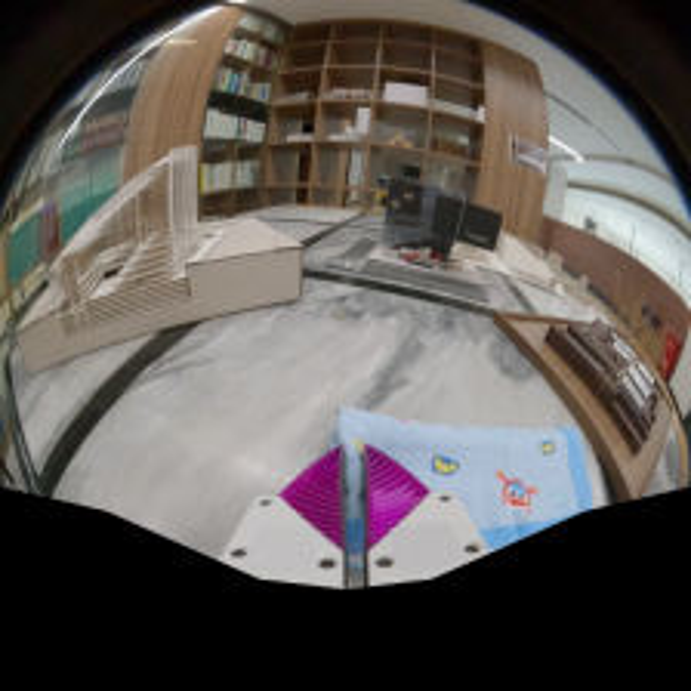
**The point at (202, 155) is further than the point at (411, 192) by how much? Answer in a sentence.**
Compared with the point at (411, 192), the point at (202, 155) is farther from the lens by 859mm.

**How far is the point at (411, 192) to the point at (202, 155)? Answer in a sentence.**
A string stretched from the point at (411, 192) to the point at (202, 155) would measure 1905mm.

**Estimate depth: the point at (399, 254). Answer in a sentence.**
Seen from the camera, the point at (399, 254) lies at a depth of 638mm.

**Tell me if the point at (408, 458) is beyond 74mm from the camera.**
Yes

**Which of these is closer to the viewer: the point at (448, 263) or the point at (387, 501)? Answer in a sentence.**
Of the point at (448, 263) and the point at (387, 501), the one in front from the camera's view is the point at (387, 501).

